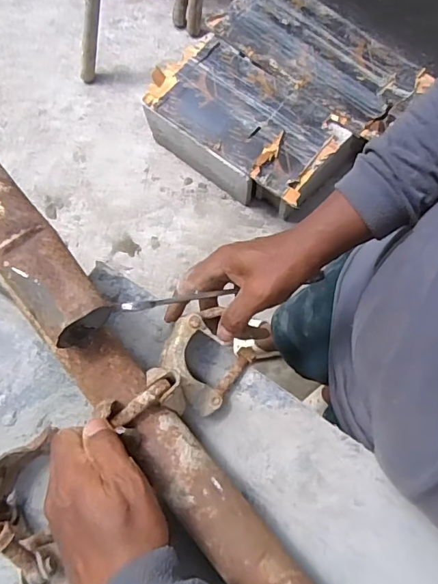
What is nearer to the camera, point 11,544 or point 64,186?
point 11,544

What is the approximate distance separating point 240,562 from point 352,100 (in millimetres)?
1268

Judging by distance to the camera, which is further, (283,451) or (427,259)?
(283,451)

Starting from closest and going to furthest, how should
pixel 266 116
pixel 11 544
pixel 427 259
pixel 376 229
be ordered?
1. pixel 427 259
2. pixel 11 544
3. pixel 376 229
4. pixel 266 116

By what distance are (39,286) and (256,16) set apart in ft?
4.453

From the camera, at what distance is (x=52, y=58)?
1.669m

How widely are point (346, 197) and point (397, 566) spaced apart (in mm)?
317

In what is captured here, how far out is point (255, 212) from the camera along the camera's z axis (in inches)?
56.99

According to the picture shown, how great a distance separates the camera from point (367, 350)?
0.383 metres

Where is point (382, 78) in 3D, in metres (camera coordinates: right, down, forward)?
(0.503, -0.656, 1.310)

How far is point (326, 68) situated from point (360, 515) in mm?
1280

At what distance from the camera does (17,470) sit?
44.9cm

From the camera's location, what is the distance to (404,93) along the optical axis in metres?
1.288

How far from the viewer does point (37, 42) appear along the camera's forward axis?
5.557ft

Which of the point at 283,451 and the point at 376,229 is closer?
the point at 376,229

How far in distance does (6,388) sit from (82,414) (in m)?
0.078

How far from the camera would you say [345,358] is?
1.738ft

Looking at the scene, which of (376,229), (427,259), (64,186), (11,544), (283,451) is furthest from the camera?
(64,186)

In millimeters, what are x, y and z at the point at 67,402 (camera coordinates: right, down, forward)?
(-133, 95, 466)

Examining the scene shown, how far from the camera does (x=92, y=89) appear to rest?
1.611 metres

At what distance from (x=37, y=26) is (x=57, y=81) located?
269 mm

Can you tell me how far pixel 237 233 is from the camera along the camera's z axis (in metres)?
1.446

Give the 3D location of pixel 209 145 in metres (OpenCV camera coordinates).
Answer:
(-0.012, -0.430, 1.301)
